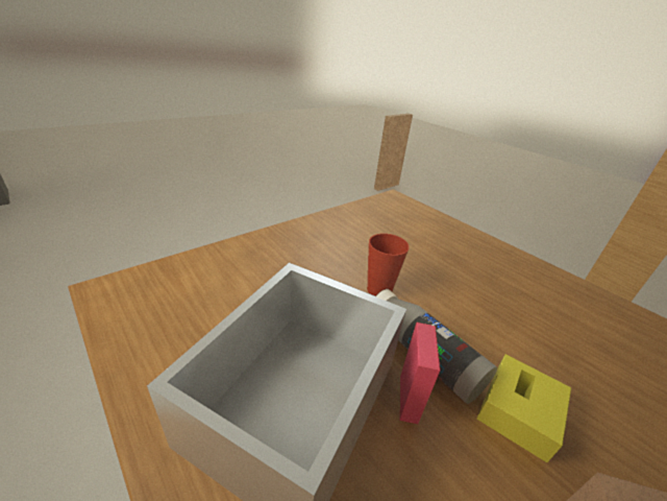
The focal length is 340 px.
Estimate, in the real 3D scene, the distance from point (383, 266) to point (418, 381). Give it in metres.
0.16

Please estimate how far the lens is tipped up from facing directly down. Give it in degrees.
57

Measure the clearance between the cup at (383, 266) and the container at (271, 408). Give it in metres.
0.09

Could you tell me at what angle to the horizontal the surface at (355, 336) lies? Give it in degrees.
90

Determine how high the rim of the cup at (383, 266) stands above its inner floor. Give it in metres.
0.07

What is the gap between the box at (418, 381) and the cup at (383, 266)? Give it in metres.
0.11

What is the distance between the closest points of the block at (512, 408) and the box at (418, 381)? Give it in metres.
0.06

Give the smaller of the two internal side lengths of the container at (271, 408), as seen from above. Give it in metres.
0.11

